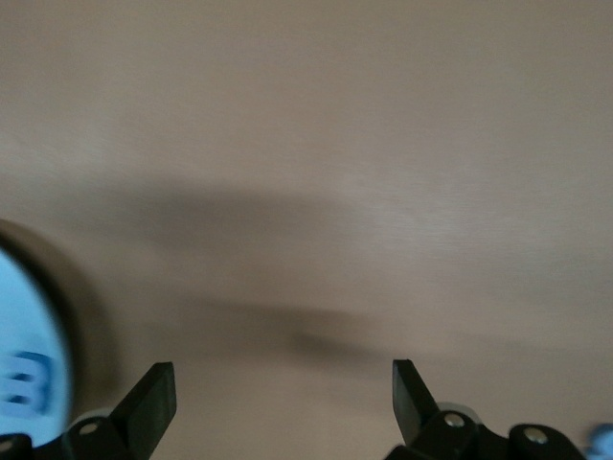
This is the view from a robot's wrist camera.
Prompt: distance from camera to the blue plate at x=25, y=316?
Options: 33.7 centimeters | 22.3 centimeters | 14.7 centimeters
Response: 22.3 centimeters

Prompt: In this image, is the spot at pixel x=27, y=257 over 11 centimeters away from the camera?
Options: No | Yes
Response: Yes

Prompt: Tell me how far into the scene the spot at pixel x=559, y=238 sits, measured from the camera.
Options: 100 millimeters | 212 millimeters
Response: 212 millimeters

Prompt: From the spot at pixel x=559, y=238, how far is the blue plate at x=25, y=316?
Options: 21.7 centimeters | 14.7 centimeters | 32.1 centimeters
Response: 32.1 centimeters

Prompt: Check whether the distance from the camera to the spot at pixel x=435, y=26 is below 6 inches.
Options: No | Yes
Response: No

